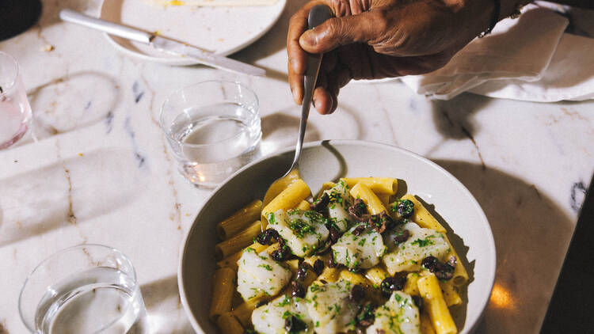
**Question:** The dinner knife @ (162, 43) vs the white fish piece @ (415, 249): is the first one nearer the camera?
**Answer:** No

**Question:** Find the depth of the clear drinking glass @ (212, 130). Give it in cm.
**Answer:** Approx. 62.0 centimetres

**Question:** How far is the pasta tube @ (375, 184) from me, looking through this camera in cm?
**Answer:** Approx. 53.6 centimetres

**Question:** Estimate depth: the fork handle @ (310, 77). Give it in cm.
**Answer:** Approx. 56.2 centimetres

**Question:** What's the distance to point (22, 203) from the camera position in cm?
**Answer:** Approx. 59.8 centimetres

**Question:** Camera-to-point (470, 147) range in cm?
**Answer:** Approx. 60.1 centimetres

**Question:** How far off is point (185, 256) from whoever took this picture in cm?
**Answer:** Approx. 49.0 centimetres

